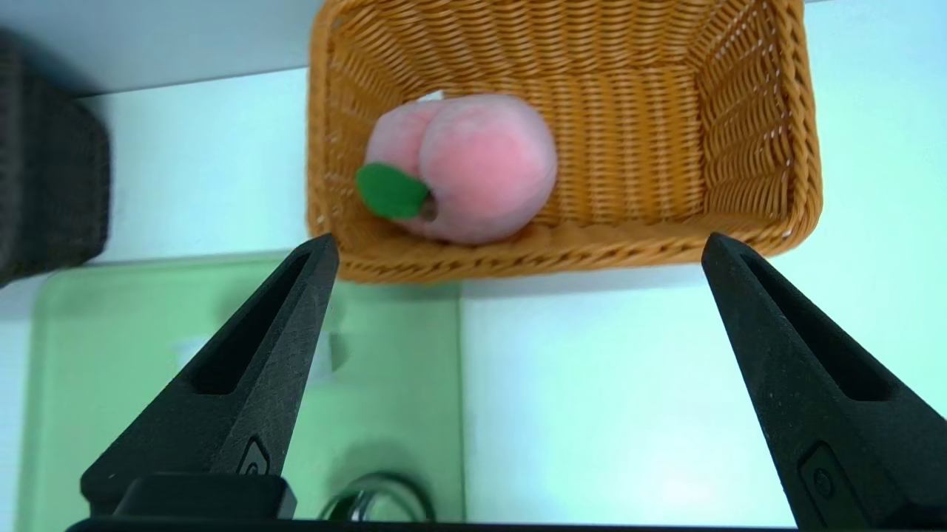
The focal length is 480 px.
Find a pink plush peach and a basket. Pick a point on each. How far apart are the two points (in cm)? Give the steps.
Pink plush peach: at (459, 171), depth ~ 25.9 cm
Basket: at (666, 86), depth ~ 35.2 cm
Difference across the image ~ 17.0 cm
Depth difference = 35.2 - 25.9 = 9.3 cm
Straight-line distance = sqrt(difference across the image**2 + depth difference**2) = sqrt(17.0**2 + 9.3**2) = 19.4 cm
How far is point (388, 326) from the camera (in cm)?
37.3
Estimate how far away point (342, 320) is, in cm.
38.0
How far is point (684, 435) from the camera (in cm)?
33.1
